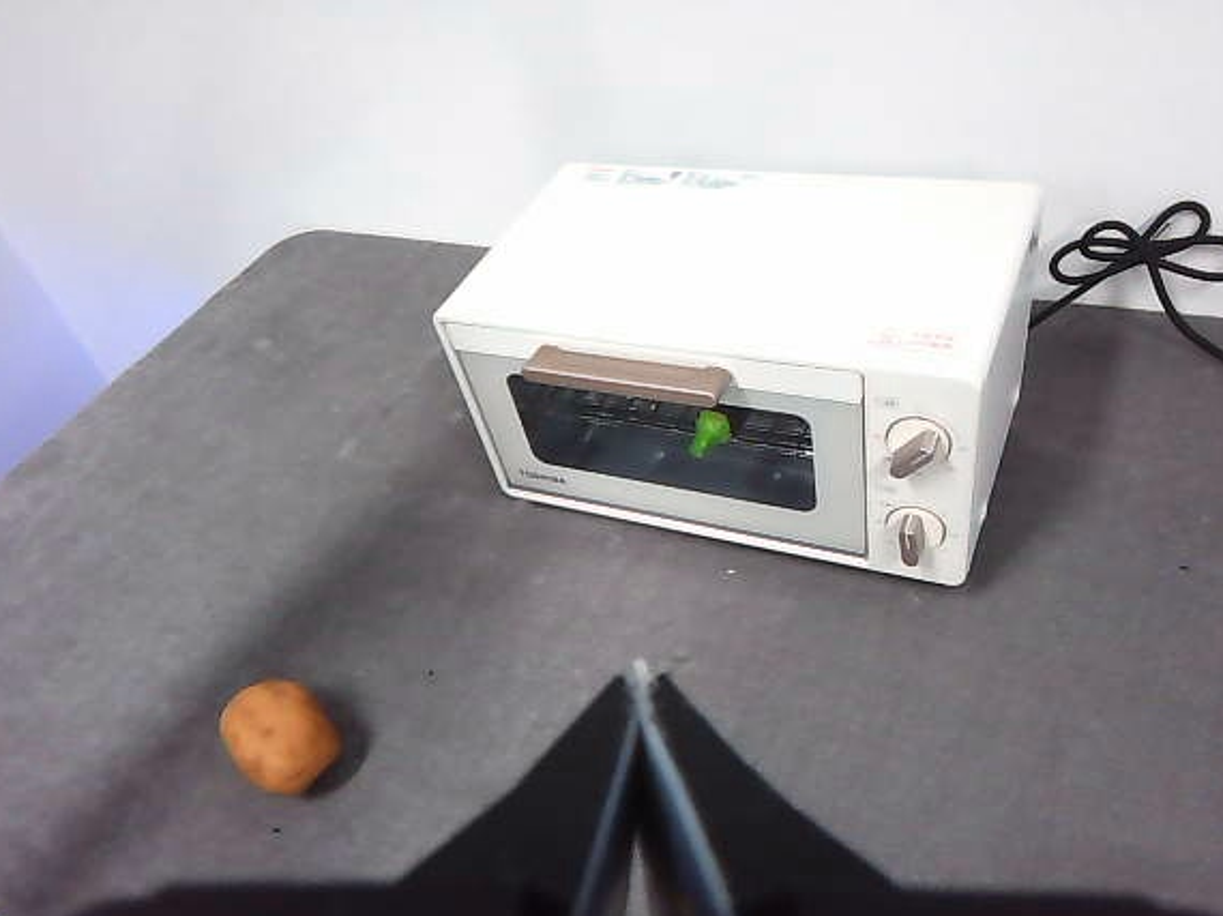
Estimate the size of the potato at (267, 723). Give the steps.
Physical size ≈ 8.0 cm
Opposite edges: (237, 693), (319, 775)
Size in pixels = √((319 - 237)² + (775 - 693)²) = 116 px
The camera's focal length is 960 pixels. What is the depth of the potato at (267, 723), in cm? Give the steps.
Depth = focal length × physical size / size in pixels = 960 × 8.0 / 116 = 66.2 cm
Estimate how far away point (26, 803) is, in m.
0.68
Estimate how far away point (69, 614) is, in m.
0.80
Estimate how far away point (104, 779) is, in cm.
68.5
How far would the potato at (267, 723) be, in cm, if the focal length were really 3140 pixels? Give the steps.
Depth = focal length × physical size / size in pixels = 3140 × 8.0 / 116 = 216.6 cm
